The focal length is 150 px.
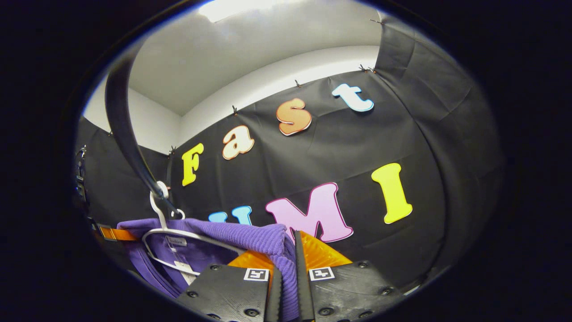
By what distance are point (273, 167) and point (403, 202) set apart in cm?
63.7

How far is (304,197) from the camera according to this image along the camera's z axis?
58.7 centimetres

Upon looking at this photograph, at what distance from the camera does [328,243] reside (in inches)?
19.25

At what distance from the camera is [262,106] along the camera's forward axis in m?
0.849

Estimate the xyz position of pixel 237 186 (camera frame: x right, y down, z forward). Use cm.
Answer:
(-26.0, 13.0, 71.3)

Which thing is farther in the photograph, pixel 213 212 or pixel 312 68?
pixel 312 68

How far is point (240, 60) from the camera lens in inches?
51.38

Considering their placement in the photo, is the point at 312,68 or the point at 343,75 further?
the point at 312,68

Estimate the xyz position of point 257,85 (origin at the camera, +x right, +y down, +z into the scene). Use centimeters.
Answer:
(-33.8, -102.7, 137.3)

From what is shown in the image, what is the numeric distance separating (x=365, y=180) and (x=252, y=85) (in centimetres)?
160.5

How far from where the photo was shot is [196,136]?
0.956 m

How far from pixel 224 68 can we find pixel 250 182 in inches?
70.31

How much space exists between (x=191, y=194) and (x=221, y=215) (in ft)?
1.051

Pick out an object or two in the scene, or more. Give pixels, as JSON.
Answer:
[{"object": "garment", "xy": [232, 237]}, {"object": "hanger", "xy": [173, 232]}]

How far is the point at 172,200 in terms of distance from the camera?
2.685 feet

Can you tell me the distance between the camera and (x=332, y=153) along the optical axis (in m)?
0.615

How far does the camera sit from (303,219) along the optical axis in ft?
1.819

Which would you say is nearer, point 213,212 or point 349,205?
point 349,205
